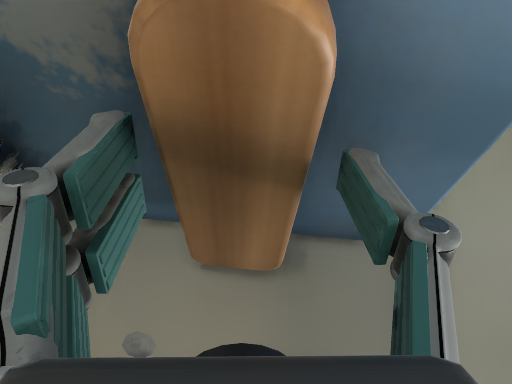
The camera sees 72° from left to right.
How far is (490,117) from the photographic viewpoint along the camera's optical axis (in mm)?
148

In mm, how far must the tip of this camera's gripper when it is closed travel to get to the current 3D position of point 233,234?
47

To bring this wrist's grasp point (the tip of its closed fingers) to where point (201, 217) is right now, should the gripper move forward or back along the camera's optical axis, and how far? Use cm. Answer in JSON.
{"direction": "forward", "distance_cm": 2.8}

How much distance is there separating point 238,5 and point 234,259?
0.147 m

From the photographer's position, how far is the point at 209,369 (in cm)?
2.2

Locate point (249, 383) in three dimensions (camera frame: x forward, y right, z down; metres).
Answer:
(0.021, 0.000, 0.011)

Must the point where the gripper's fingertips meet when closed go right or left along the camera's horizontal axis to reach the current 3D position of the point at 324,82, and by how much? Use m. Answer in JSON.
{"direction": "right", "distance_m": 0.024}

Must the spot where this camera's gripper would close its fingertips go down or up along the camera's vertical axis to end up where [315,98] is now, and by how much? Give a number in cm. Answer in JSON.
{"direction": "up", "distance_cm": 2.2}

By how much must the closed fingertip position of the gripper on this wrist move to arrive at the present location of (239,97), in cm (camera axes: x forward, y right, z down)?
(-3.4, 0.1, -2.3)

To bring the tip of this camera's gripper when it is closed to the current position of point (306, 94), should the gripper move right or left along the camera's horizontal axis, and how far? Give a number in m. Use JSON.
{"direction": "right", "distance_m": 0.019}

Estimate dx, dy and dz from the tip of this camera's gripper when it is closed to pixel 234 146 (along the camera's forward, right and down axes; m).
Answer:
(-0.016, -0.001, -0.012)

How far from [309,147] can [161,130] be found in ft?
0.157

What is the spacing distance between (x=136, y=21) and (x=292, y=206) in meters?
0.089

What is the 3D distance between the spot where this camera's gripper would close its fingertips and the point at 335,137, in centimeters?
5.9

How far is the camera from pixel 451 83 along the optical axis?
0.444 ft

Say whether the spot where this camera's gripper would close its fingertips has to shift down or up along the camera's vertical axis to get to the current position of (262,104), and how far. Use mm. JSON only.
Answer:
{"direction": "up", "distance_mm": 21}

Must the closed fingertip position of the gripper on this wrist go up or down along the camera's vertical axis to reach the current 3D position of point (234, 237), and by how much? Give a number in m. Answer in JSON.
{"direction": "down", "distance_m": 0.026}

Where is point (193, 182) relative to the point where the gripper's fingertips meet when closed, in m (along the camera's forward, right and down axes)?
(0.004, -0.018, 0.000)

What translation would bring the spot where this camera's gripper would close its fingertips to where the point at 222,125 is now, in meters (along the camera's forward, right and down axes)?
(-0.024, -0.004, -0.017)

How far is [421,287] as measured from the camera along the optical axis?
0.079 meters
